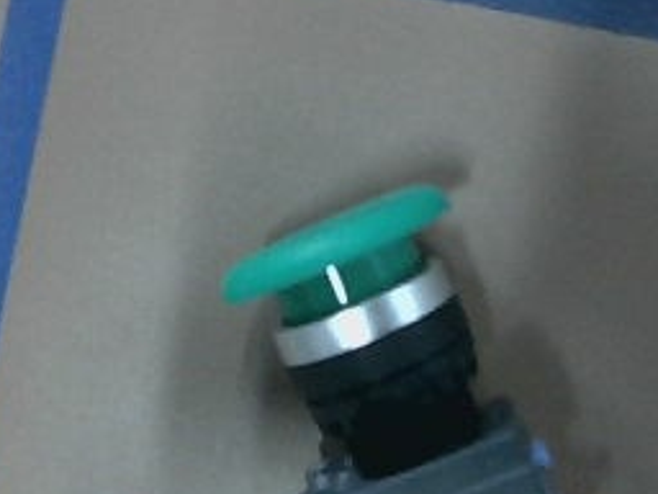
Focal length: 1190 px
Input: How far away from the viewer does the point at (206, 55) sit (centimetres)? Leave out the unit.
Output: 20.8
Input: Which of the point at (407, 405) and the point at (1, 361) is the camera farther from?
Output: point at (1, 361)
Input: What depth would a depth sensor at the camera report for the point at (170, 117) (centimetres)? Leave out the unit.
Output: 21.0
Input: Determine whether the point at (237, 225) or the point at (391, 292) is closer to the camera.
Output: point at (391, 292)
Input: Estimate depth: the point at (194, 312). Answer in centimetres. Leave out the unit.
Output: 21.2
